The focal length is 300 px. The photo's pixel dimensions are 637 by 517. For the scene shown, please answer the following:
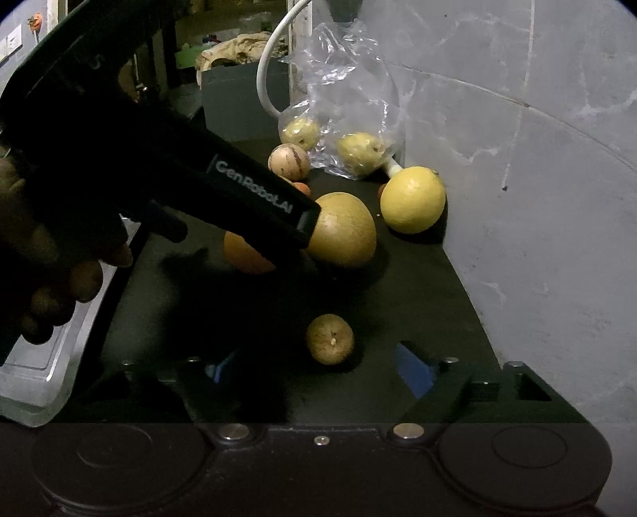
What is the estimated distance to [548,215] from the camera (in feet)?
0.398

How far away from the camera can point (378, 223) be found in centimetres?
28.1

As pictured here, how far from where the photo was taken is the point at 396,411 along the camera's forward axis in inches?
5.82

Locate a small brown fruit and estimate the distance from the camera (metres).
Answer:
[329, 344], 0.156 metres

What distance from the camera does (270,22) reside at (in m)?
1.370

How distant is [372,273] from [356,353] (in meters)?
0.074

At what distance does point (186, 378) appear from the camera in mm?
77

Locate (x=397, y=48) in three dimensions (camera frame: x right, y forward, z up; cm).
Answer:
(9.5, 29.0, 28.6)

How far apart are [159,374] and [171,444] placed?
37 mm

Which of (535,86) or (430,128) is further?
(430,128)

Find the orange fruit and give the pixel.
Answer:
[243,253]

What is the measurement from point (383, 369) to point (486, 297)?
92 mm

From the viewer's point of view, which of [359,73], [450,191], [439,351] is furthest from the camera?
[359,73]

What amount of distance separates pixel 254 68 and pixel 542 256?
1126mm

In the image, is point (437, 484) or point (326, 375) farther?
point (326, 375)

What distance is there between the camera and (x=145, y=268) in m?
0.235

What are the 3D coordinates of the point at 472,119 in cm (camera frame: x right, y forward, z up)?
(11.1, 17.9, 11.4)

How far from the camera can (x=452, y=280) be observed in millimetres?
222

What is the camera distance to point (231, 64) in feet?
3.547
